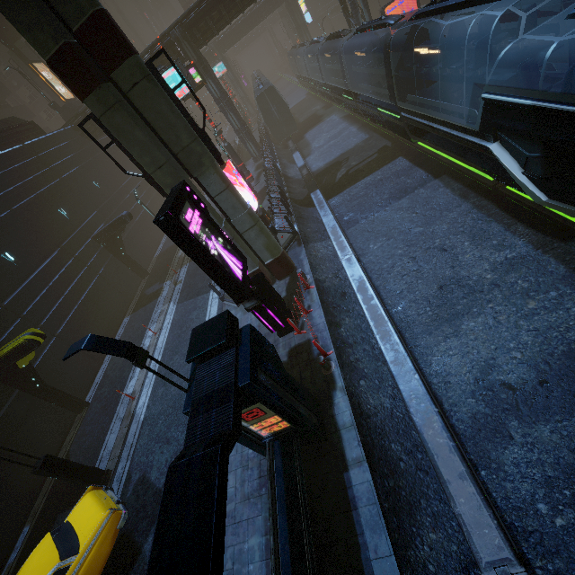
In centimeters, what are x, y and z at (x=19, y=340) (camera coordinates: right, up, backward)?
(-1100, -219, -1179)

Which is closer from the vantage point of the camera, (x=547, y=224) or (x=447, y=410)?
(x=447, y=410)

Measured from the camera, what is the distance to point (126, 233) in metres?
26.0

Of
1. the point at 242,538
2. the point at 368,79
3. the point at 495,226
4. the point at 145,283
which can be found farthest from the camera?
the point at 145,283

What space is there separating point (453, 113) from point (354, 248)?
6769 mm

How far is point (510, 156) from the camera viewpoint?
843 cm

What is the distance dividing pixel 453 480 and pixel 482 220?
9078mm

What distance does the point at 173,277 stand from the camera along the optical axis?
2122cm

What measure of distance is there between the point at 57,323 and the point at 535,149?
22.6 m

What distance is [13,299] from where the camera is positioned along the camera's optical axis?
15.3 meters

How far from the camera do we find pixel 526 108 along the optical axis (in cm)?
692

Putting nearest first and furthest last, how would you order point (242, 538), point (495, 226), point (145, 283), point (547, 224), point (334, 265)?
point (242, 538) < point (547, 224) < point (495, 226) < point (334, 265) < point (145, 283)

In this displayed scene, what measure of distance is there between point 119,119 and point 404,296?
11101 mm

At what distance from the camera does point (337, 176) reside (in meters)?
20.2

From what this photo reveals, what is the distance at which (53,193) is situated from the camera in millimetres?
20922

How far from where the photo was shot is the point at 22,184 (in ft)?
62.6

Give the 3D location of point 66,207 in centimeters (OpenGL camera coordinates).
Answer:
(-1665, 604, -2161)

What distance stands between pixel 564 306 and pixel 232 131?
6077cm

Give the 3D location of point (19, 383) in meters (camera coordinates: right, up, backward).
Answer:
(-12.48, -4.45, -13.38)

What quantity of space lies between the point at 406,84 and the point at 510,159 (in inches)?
308

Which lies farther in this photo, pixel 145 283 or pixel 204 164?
pixel 145 283

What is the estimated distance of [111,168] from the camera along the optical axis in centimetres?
2897

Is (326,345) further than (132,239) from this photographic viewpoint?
No
